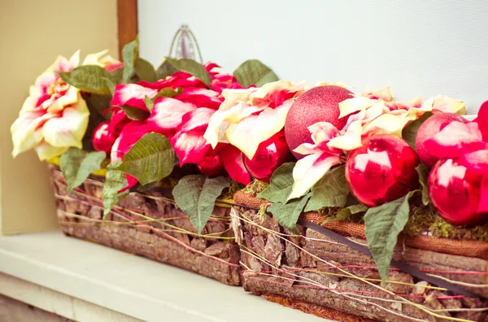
**Question:** closest to cam between the pink and white poinsettia @ [179, 119] and the pink petal @ [455, 140]?
**Answer:** The pink petal.

**Question:** closest to cam between the wicker basket planter @ [150, 228] and the red ornament ball @ [381, 170]?
**Answer:** The red ornament ball.

**Question:** closest to cam between pixel [130, 50] and pixel [420, 170]?
**Answer:** Pixel [420, 170].

**Question:** Depth to pixel [389, 224], please.
**Answer:** 88.3 centimeters.

